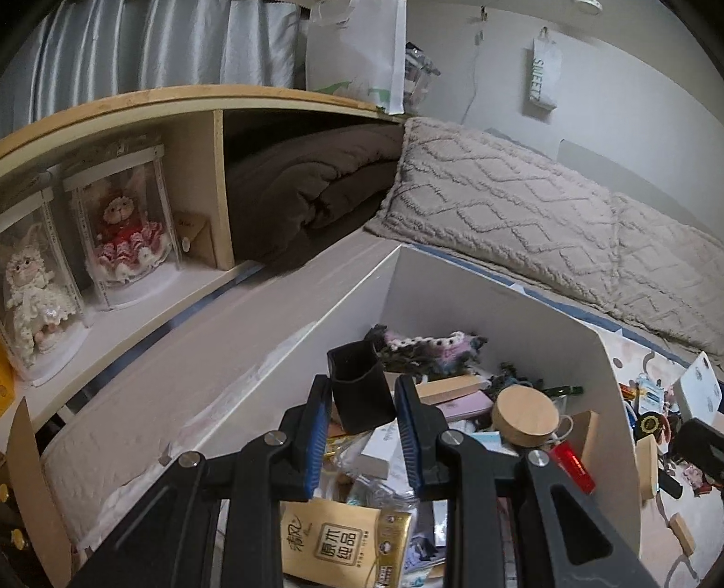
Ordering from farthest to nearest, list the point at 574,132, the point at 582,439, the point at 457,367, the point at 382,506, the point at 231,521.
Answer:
the point at 574,132, the point at 457,367, the point at 582,439, the point at 382,506, the point at 231,521

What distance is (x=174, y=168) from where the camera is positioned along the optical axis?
35.0cm

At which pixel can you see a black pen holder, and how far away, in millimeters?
(359, 387), 101 millimeters

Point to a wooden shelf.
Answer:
(130, 103)

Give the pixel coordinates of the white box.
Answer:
[616, 411]

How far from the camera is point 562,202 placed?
572 mm

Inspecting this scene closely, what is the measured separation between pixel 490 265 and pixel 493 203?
0.489ft

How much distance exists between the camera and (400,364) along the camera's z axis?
280 millimetres

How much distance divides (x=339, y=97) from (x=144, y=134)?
38.3 cm

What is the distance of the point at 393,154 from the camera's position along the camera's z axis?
63.6 cm

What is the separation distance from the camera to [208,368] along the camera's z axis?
0.29 meters

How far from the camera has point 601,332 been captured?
1.271 ft

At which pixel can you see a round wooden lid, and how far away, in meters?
(525,415), 0.206 meters

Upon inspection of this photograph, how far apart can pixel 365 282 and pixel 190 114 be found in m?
0.34

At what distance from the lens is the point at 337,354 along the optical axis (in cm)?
11.6

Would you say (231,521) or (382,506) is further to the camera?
(382,506)

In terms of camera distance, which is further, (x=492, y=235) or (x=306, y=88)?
(x=306, y=88)

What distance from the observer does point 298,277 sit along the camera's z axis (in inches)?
18.35

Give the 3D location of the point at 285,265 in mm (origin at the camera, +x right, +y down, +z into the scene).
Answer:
(-124, -46, 454)

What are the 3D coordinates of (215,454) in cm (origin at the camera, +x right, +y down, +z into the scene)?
(-6.9, 7.4, 10.7)

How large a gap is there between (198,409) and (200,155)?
1.073 ft

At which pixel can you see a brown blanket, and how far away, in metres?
(307, 191), 0.408 metres

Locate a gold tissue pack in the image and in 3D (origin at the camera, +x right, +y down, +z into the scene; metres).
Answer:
[345,546], at (-0.009, 0.129, 0.105)
